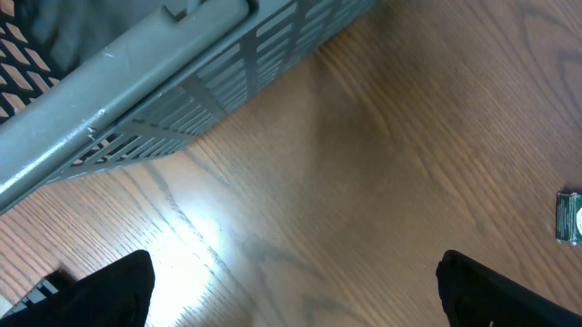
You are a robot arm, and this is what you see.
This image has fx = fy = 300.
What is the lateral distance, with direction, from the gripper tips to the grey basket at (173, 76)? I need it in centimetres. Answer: Left 4.9 cm
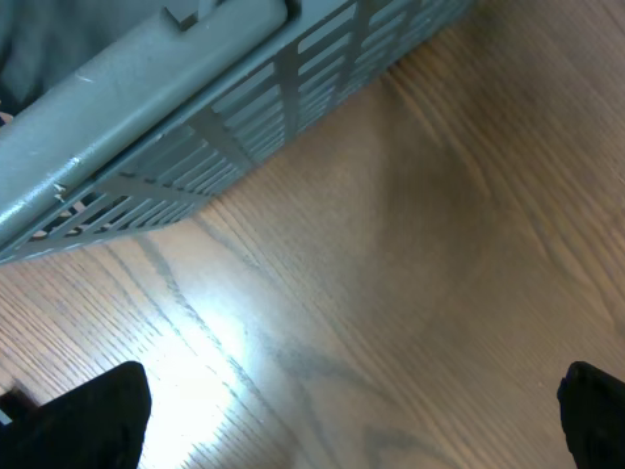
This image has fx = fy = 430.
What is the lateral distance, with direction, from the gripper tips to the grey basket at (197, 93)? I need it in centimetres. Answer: Left 4.4 cm
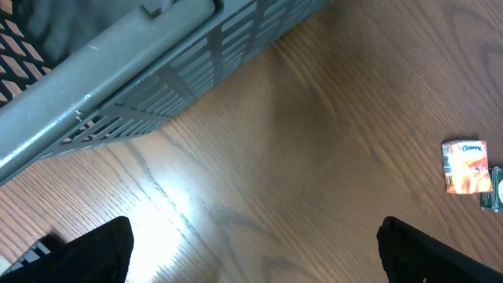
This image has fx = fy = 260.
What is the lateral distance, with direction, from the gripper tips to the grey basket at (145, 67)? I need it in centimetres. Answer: Left 5.1 cm
